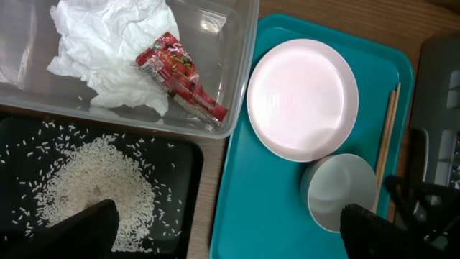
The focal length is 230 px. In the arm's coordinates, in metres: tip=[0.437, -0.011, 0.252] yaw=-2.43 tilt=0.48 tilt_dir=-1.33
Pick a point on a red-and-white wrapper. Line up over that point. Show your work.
Red-and-white wrapper: pixel (165, 61)
Going straight down, the gripper lands at: (190, 147)
Offset right in the picture ≈ -0.034 m
Offset up in the picture ≈ 0.112 m
Picture right, in the arm's axes = (cos(yaw), sin(yaw)) = (cos(-2.43), sin(-2.43)) = (-0.757, -0.653)
Picture up, in the arm's axes = (-sin(yaw), cos(yaw)) = (0.653, -0.757)
Move = offset right × picture right + offset up × picture up = -0.034 × (-0.757, -0.653) + 0.112 × (0.653, -0.757) = (0.099, -0.063) m
Goal = tip + move = (0.437, -0.011) + (0.099, -0.063) = (0.536, -0.074) m
Length of the move = √(0.099² + (-0.063)²) = 0.117 m
Lined up before the move (within 0.02 m)? 0.117 ≥ 0.02, so no
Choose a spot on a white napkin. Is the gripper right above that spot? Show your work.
White napkin: pixel (109, 29)
Going straight down, the gripper lands at: (190, 147)
Offset right in the picture ≈ -0.102 m
Offset up in the picture ≈ 0.151 m
Picture right, in the arm's axes = (cos(yaw), sin(yaw)) = (cos(-2.43), sin(-2.43)) = (-0.757, -0.653)
Picture up, in the arm's axes = (-sin(yaw), cos(yaw)) = (0.653, -0.757)
Move = offset right × picture right + offset up × picture up = -0.102 × (-0.757, -0.653) + 0.151 × (0.653, -0.757) = (0.176, -0.048) m
Goal = tip + move = (0.437, -0.011) + (0.176, -0.048) = (0.613, -0.059) m
Length of the move = √(0.176² + (-0.048)²) = 0.182 m
Lined up (within 0.02 m)? 0.182 ≥ 0.02, so no
